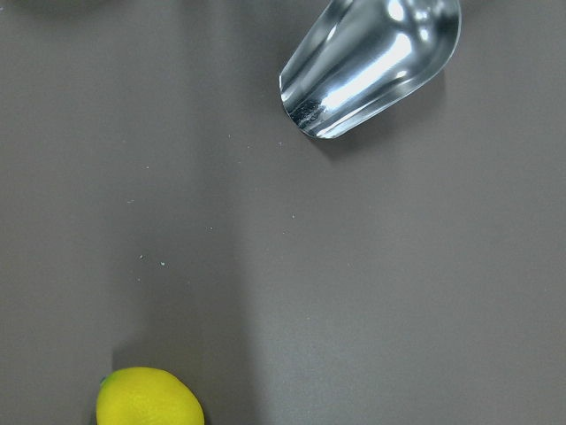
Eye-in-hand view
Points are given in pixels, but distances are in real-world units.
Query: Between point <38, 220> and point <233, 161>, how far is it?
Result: 17.8 cm
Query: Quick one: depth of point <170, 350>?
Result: 35.3 cm
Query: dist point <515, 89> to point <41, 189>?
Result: 41.4 cm
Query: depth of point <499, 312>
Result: 34.5 cm
